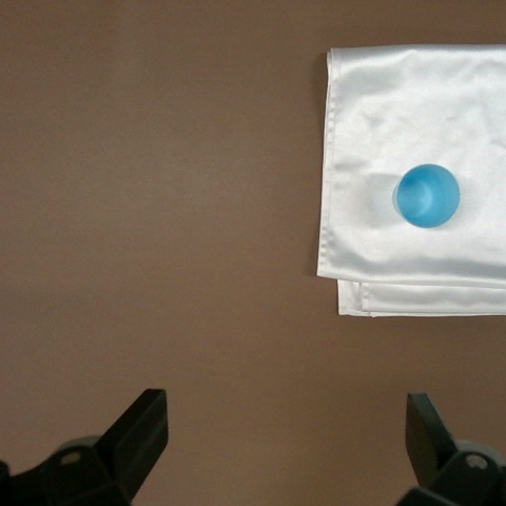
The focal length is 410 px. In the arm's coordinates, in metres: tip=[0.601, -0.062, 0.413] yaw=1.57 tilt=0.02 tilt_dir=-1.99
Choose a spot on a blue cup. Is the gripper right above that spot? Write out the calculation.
Blue cup: pixel (428, 192)
Going straight down, the gripper lands at: (311, 278)
Error right in the picture ≈ 0.140 m
Error up in the picture ≈ 0.109 m
Picture right, in the arm's axes = (cos(yaw), sin(yaw)) = (cos(1.57), sin(1.57)) = (0.001, 1.000)
Picture up, in the arm's axes = (-sin(yaw), cos(yaw)) = (-1.000, 0.001)
Move = error right · picture right + error up · picture up = 0.140 · (0.001, 1.000) + 0.109 · (-1.000, 0.001) = (-0.109, 0.140) m
New position = tip + move = (0.601, -0.062) + (-0.109, 0.140) = (0.492, 0.078) m
Distance to move = √((-0.109)² + 0.140²) = 0.177 m
Lined up (within 0.02 m)? 0.177 ≥ 0.02, so no
